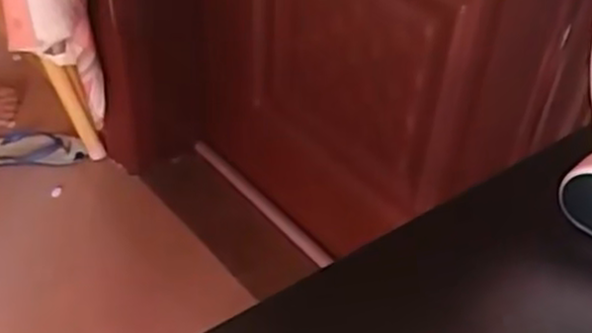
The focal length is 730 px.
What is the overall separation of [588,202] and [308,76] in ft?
3.011

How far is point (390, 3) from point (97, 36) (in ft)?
2.064

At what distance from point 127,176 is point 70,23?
1.611 feet

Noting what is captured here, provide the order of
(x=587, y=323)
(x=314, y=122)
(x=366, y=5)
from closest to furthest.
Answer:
(x=587, y=323), (x=366, y=5), (x=314, y=122)

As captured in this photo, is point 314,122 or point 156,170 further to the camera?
point 156,170

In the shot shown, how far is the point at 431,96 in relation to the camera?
1048 mm

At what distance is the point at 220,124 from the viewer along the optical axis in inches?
63.59

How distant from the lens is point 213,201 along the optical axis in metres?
1.647

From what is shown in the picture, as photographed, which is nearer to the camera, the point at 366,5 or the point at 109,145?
the point at 366,5

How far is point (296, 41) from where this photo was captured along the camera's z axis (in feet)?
4.264

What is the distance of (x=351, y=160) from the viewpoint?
1287 millimetres

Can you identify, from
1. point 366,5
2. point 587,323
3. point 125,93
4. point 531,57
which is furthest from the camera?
point 125,93

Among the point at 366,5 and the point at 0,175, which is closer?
the point at 366,5

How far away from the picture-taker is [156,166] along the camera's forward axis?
171.4cm

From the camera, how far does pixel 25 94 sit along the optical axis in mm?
1921

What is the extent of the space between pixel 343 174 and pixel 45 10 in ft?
1.863

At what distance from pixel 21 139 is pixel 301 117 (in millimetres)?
679

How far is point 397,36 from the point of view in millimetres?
1060

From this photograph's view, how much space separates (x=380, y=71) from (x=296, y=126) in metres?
0.308

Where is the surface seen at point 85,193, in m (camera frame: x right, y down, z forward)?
(-0.464, 0.060, 1.633)

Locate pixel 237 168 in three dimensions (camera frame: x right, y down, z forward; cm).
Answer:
(-12.7, 0.5, 160.6)

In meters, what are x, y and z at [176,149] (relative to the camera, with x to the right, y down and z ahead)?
(-0.273, -0.038, 1.683)

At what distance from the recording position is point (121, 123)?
161.6cm
